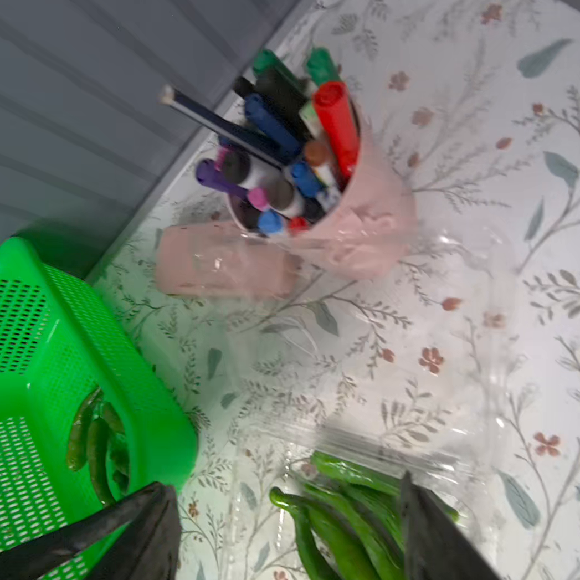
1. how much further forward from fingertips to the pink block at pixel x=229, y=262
25.6 cm
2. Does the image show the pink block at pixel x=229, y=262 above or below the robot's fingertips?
above
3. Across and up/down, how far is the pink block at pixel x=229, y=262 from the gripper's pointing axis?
left by 6.3 cm, then down by 4.0 cm
